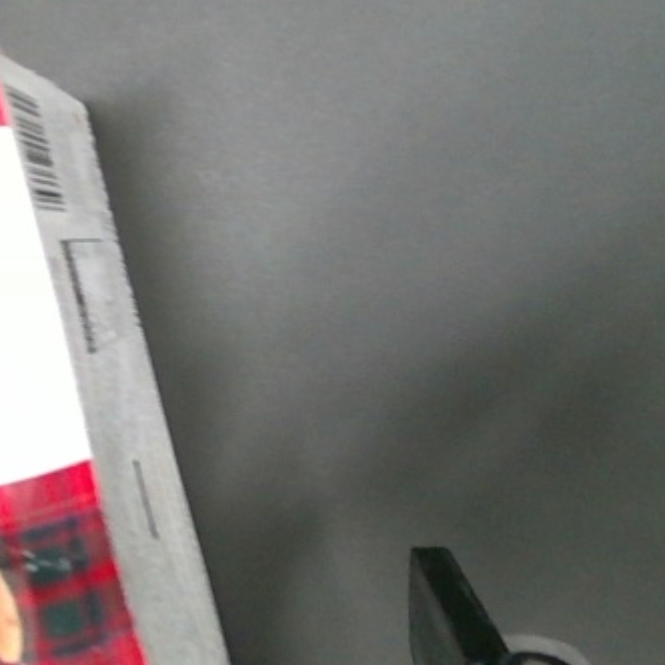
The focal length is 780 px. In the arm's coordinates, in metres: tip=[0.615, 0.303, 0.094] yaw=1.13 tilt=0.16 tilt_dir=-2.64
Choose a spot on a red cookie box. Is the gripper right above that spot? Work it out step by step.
Red cookie box: pixel (19, 413)
Going straight down, the gripper lands at: (232, 441)
Offset right in the picture ≈ -0.037 m
Offset up in the picture ≈ 0.027 m
Picture right, in the arm's axes = (cos(yaw), sin(yaw)) = (cos(1.13), sin(1.13)) = (0.427, 0.904)
Picture up, in the arm's axes = (-sin(yaw), cos(yaw)) = (-0.904, 0.427)
Move = offset right · picture right + offset up · picture up = -0.037 · (0.427, 0.904) + 0.027 · (-0.904, 0.427) = (-0.040, -0.022) m
Target = tip + move = (0.615, 0.303) + (-0.040, -0.022) = (0.575, 0.281) m
Distance to move = √((-0.040)² + (-0.022)²) = 0.046 m
Lined up (within 0.02 m)? 0.046 ≥ 0.02, so no
